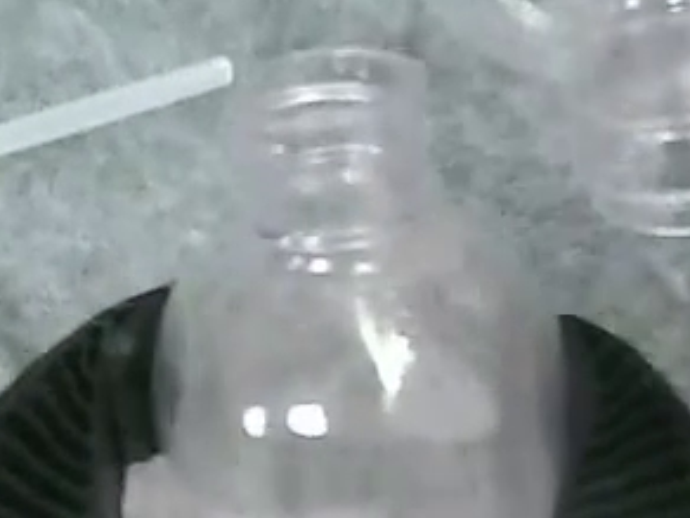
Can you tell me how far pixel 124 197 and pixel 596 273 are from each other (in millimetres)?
58

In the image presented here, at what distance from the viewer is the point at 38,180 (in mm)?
125

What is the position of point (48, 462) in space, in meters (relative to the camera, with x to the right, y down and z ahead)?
(-0.028, 0.019, 0.103)

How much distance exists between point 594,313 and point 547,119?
27 millimetres

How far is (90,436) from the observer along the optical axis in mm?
107

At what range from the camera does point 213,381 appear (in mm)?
125

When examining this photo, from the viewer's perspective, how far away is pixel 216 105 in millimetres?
121

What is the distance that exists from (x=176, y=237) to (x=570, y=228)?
0.155 ft

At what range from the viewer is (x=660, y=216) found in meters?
0.130

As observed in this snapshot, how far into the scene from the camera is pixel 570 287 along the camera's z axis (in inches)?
5.21

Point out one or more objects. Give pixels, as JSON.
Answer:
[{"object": "uncapped bottle", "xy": [360, 424]}]

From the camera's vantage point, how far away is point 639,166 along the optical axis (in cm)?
12.7

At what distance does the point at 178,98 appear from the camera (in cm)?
12.0

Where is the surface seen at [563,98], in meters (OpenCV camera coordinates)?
(0.025, -0.018, 0.122)
